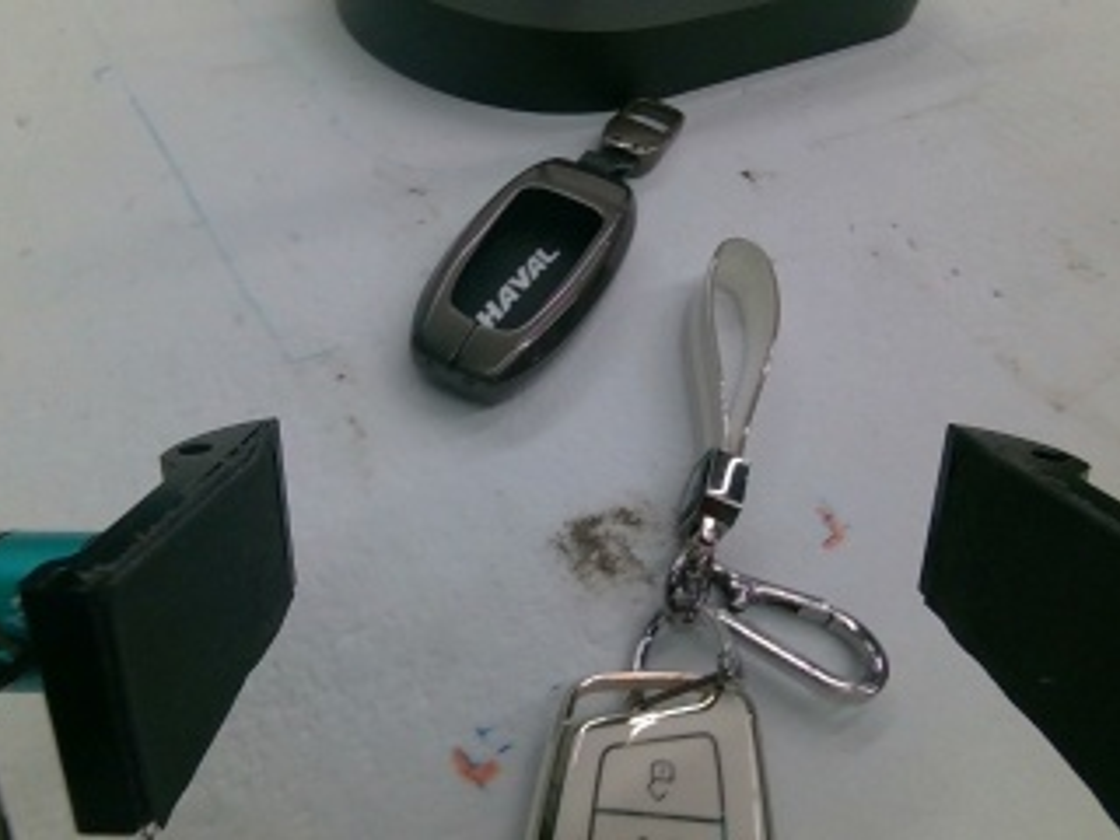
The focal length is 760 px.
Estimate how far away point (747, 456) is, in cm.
18.7
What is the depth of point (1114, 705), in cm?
7.0
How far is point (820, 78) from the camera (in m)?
0.312
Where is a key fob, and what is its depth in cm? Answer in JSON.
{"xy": [523, 271], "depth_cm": 20.1}
